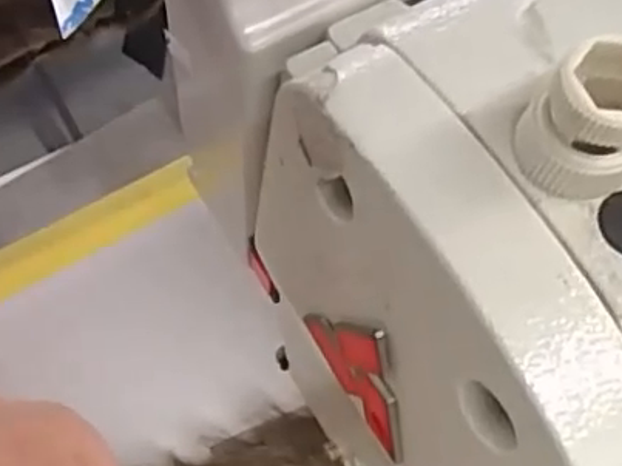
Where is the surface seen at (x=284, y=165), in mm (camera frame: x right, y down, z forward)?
(-6, -14, 187)

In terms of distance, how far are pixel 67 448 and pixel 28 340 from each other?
10.9 centimetres

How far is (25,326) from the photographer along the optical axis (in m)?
0.40

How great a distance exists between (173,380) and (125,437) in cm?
3.3

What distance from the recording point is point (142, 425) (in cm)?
38.6

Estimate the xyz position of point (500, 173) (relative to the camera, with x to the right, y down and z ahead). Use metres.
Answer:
(0.031, -0.010, 0.152)

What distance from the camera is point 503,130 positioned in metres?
0.15

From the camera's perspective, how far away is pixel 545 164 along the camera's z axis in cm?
14.9

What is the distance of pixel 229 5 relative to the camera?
7.16 inches

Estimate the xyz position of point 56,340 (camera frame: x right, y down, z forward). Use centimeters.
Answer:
(-11.9, 5.0, 39.8)

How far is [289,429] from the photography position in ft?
1.24

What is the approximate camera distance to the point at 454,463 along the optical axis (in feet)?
0.57

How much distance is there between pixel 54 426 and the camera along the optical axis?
307 mm

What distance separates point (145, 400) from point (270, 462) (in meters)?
0.06

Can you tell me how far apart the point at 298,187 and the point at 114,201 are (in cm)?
26.5

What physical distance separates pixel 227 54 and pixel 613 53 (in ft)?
0.27

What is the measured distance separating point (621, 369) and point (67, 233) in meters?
0.32

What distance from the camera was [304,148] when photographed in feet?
0.57
